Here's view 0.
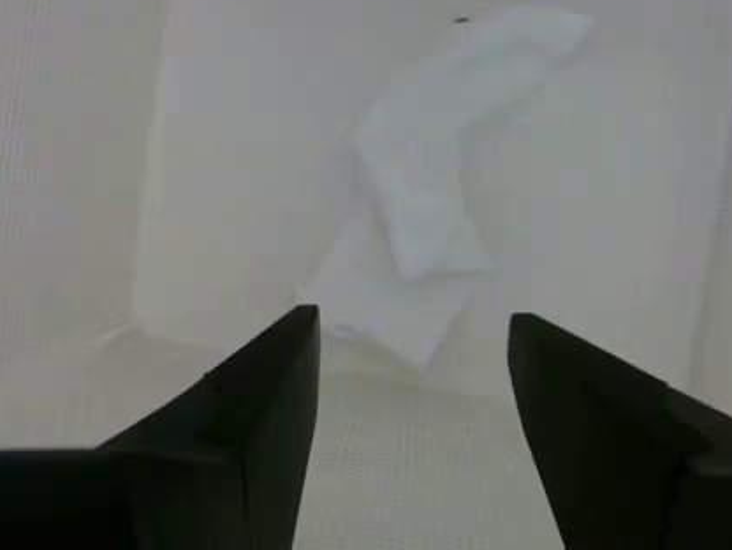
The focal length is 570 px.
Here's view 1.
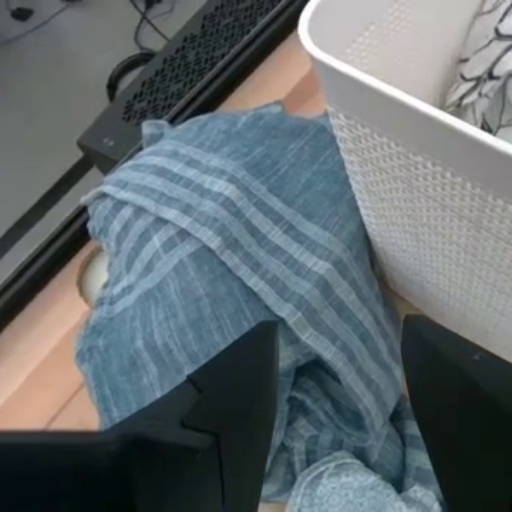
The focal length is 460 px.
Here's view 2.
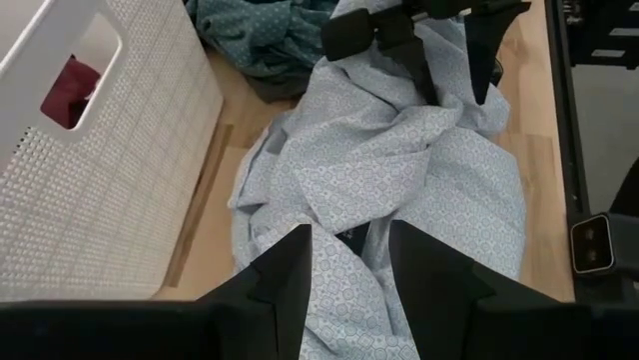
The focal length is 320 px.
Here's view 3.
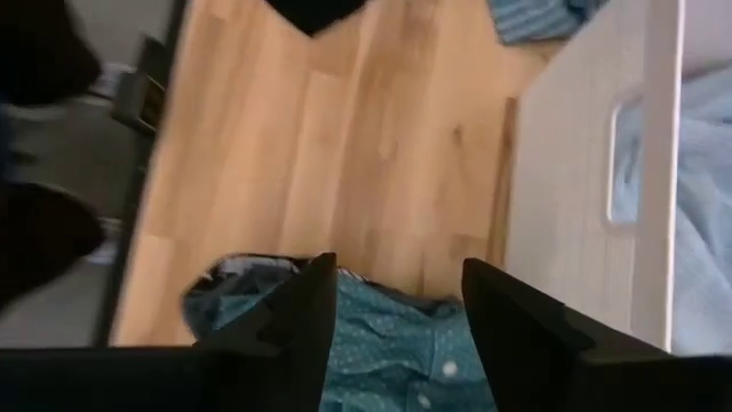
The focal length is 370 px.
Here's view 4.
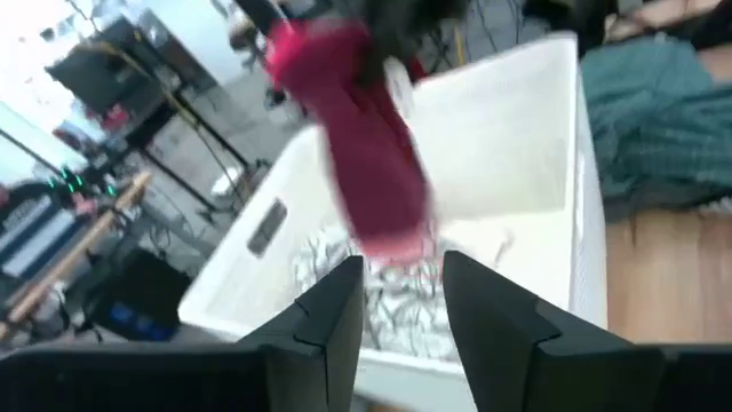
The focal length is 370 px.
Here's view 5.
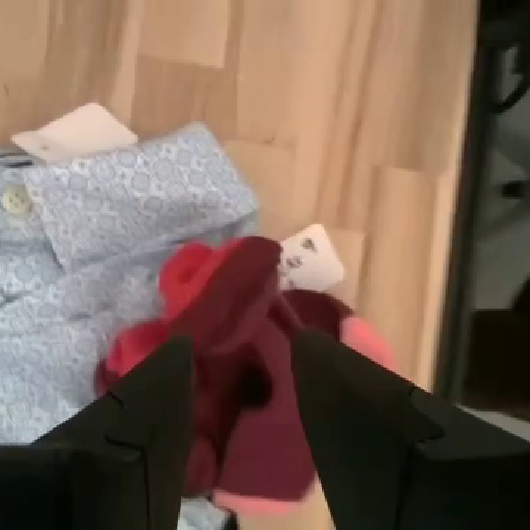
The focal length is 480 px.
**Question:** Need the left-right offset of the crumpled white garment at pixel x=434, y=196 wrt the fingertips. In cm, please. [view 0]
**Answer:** 3.0 cm right

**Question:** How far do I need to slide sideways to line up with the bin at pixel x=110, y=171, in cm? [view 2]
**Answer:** 16.5 cm left

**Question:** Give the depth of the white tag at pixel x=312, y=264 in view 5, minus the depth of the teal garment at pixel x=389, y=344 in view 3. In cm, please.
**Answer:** -4.8 cm

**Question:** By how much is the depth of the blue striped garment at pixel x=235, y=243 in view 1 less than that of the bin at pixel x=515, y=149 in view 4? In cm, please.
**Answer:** 17.0 cm

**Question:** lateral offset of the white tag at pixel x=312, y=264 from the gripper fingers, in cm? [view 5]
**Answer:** 5.2 cm right

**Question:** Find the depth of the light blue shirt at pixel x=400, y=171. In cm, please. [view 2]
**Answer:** 25.9 cm

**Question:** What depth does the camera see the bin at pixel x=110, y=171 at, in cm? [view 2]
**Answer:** 23.4 cm

